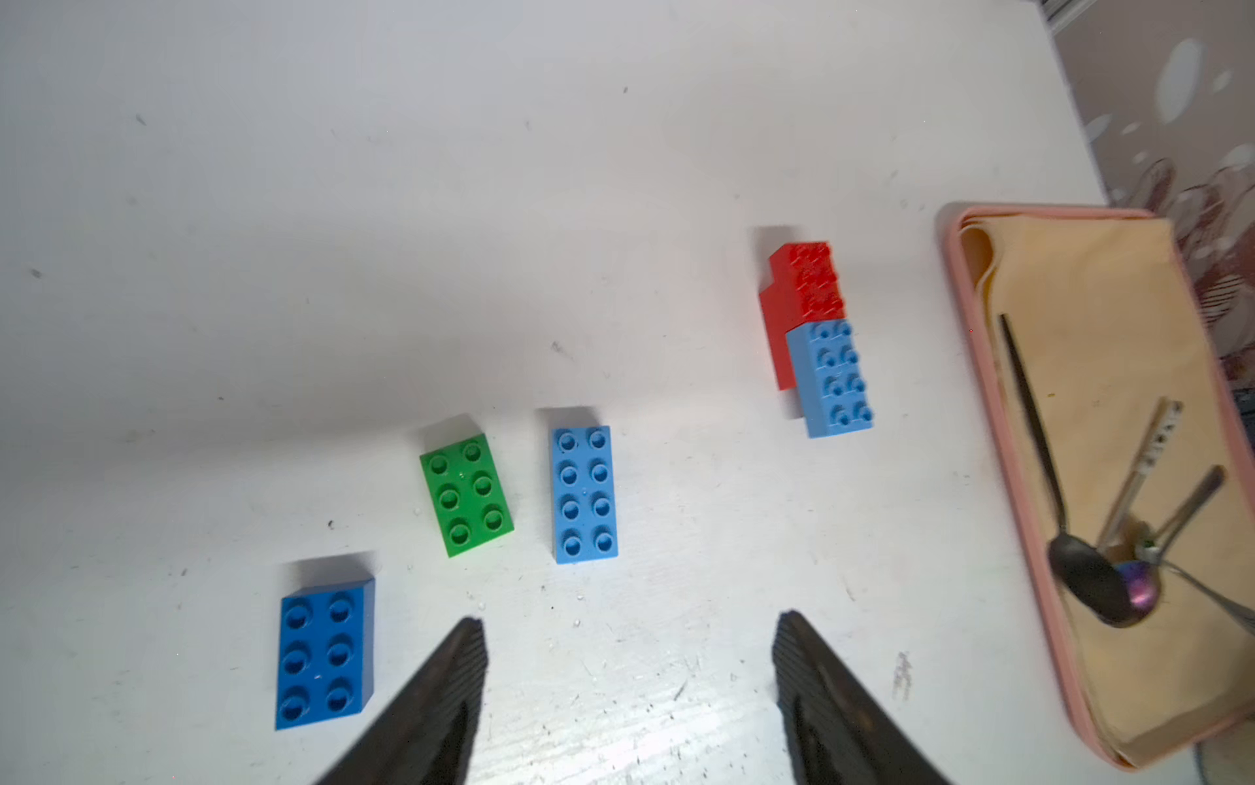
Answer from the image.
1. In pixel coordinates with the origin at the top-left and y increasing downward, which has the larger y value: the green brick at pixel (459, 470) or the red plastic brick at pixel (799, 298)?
the green brick
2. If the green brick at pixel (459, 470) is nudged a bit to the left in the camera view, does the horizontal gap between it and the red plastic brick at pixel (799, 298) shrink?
no
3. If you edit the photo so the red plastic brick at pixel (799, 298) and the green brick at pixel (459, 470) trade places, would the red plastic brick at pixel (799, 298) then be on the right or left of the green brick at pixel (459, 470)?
left
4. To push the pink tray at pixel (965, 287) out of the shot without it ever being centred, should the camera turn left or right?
left
